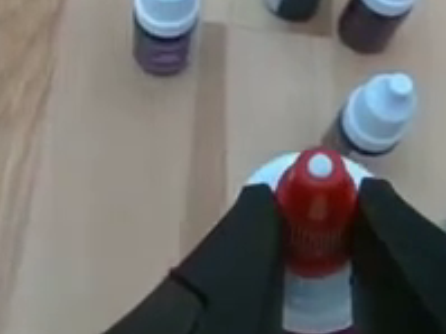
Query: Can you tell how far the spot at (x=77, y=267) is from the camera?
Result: 0.207 m
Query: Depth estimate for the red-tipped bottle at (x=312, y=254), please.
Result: 0.105 m
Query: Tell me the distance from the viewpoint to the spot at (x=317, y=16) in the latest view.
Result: 0.242 m
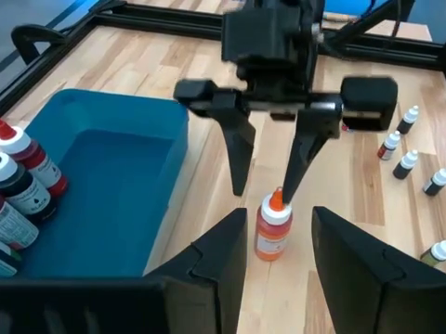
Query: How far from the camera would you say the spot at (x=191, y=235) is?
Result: 0.362 m
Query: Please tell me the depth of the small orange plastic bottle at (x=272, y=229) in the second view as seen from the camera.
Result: 0.267 m
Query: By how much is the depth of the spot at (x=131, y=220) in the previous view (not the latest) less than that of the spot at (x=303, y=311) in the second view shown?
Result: 0.088 m
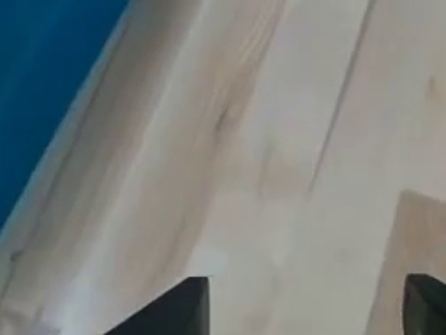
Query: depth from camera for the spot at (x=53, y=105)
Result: 0.280 m
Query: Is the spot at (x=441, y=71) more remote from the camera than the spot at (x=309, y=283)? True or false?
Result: True
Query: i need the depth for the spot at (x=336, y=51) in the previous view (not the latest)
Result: 0.558 m
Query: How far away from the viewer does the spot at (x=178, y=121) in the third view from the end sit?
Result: 0.225 m
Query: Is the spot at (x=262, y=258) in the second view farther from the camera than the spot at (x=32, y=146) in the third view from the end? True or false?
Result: True
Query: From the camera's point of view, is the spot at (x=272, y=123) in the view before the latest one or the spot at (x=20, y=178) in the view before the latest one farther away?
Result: The spot at (x=272, y=123) in the view before the latest one
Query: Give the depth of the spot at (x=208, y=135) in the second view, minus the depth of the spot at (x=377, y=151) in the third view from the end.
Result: 0.260 m
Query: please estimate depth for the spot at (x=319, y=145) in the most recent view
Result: 0.290 m
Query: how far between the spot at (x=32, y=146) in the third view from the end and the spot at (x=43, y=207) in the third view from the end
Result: 0.019 m
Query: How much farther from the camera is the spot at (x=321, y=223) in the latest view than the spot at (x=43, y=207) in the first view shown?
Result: 0.063 m
